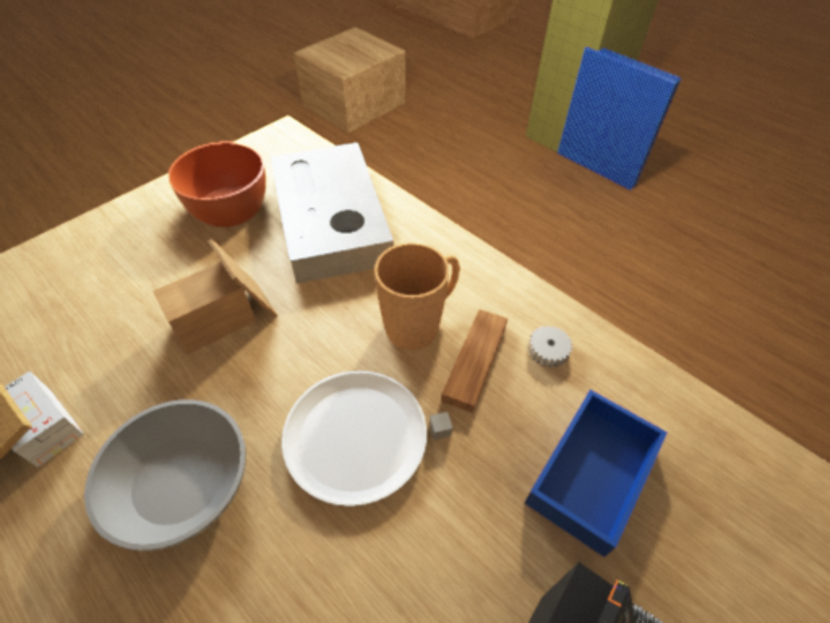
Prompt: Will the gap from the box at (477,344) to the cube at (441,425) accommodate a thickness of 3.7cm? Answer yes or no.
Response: no

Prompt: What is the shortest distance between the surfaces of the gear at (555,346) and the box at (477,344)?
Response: approximately 3.1cm

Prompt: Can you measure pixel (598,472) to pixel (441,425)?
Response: approximately 16.1cm

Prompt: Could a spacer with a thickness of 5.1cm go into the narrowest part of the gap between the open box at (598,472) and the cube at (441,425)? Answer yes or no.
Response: yes

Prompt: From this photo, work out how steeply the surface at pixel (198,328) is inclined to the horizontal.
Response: approximately 90°

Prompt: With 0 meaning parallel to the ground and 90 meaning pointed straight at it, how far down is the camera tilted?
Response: approximately 52°

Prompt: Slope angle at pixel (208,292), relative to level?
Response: approximately 2°

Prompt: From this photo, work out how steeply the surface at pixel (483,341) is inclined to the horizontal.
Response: approximately 0°

